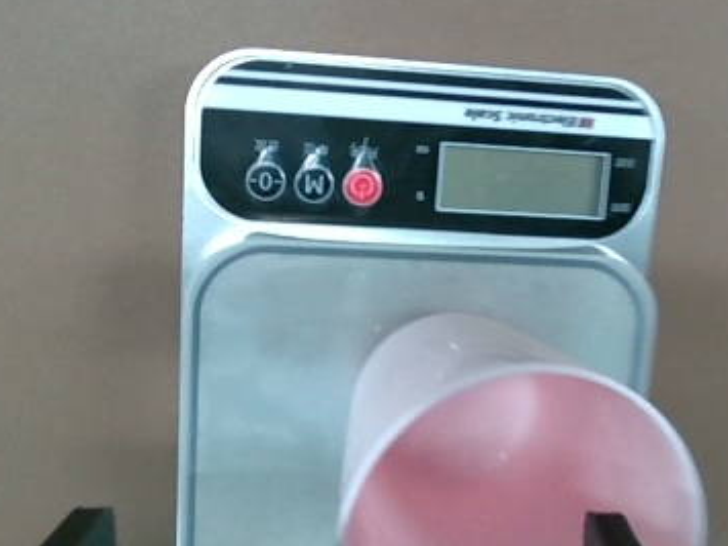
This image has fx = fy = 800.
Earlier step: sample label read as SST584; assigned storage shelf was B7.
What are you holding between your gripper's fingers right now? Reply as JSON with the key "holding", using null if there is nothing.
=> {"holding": null}
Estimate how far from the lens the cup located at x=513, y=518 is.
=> 22.6 cm
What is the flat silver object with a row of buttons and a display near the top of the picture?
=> It is an electronic scale.
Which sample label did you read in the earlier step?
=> SST584
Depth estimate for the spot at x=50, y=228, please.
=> 25.6 cm
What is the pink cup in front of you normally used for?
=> Holding drinks
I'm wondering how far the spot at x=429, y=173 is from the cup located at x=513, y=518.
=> 10.4 cm
